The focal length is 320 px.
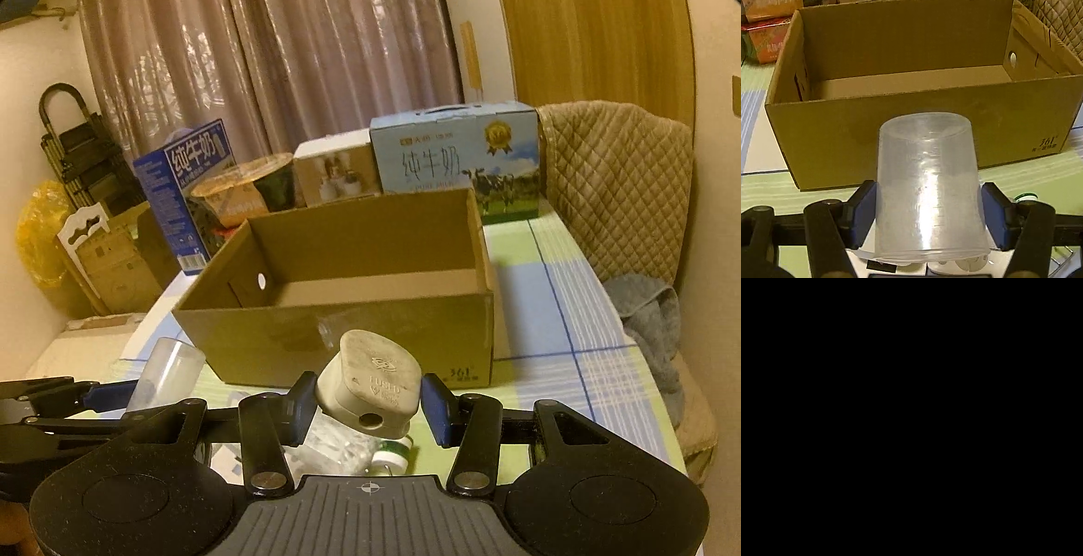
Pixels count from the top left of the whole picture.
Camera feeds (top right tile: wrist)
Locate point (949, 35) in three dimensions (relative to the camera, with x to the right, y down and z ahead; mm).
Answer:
(58, -160, 474)

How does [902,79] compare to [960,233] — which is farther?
[902,79]

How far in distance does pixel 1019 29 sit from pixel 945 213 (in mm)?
392

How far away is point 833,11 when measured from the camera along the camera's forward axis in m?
0.413

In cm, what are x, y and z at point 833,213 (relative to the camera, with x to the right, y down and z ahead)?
(-2.6, 2.5, 10.1)

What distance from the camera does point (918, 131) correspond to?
15.4cm

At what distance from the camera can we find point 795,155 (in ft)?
1.011

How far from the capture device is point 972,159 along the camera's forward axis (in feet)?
0.484

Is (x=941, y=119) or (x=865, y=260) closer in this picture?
(x=941, y=119)

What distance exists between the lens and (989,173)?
0.377 metres

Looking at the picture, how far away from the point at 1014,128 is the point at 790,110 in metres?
0.230

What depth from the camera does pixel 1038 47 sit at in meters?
0.398

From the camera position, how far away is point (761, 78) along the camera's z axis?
504 mm

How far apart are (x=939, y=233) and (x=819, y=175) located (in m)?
0.238

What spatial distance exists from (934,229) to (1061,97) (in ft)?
0.834

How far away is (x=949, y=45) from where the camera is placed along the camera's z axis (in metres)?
0.488

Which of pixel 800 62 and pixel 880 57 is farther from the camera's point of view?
pixel 880 57
